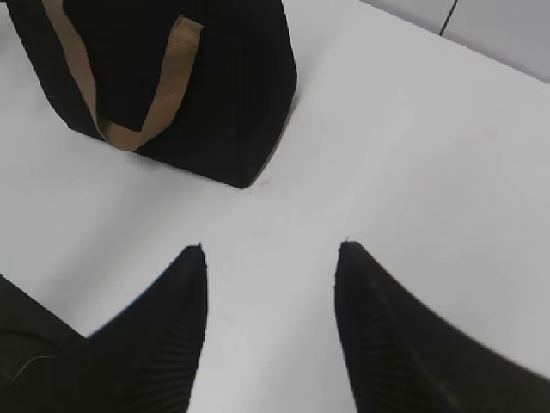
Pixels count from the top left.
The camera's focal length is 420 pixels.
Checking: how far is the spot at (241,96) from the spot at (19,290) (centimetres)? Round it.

32 centimetres.

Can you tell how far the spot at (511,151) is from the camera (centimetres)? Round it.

50 centimetres.

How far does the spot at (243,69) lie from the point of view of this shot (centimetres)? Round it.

38 centimetres.

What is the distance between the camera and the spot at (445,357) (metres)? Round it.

0.07 metres.

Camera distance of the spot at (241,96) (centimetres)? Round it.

39 centimetres.

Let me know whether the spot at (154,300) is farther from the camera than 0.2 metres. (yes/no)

No.

